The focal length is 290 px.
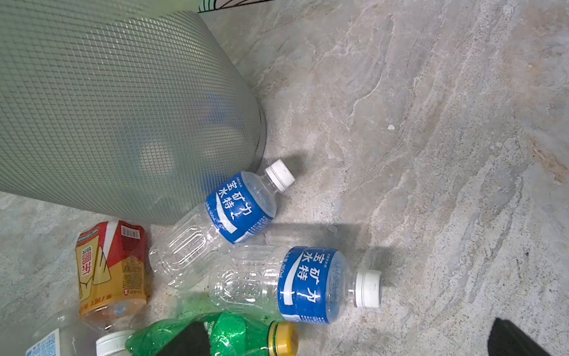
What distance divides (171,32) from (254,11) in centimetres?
30.9

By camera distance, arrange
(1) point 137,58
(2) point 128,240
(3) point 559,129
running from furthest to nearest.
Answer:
1. (2) point 128,240
2. (3) point 559,129
3. (1) point 137,58

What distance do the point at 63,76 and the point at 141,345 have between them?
0.745 feet

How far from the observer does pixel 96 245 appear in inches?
14.97

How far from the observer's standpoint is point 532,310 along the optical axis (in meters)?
0.225

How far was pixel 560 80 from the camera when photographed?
0.275m

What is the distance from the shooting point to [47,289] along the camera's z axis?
0.469 m

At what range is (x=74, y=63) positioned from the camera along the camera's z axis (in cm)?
20.9

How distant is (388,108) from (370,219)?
0.449 ft

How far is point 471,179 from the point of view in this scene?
28.3cm

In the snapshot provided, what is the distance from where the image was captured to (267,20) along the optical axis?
0.499 m

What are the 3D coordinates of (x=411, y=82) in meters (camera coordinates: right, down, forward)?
(0.165, -0.116, 0.352)

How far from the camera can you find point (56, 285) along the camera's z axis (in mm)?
465

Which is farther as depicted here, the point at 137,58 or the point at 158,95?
the point at 158,95

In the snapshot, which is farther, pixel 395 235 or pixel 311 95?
pixel 311 95

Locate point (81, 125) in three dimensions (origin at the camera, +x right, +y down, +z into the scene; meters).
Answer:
(-0.135, -0.034, 0.237)

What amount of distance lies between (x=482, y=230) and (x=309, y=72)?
299 mm

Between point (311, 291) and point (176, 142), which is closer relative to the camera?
point (311, 291)

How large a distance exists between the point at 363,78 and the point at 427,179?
16.1 cm

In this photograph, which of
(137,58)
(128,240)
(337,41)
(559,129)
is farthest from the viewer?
(337,41)

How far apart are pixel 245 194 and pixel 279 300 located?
0.343 feet

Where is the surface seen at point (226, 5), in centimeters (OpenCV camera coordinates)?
(-10.3, -30.4, 58.0)

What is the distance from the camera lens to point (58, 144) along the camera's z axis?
23.9 centimetres
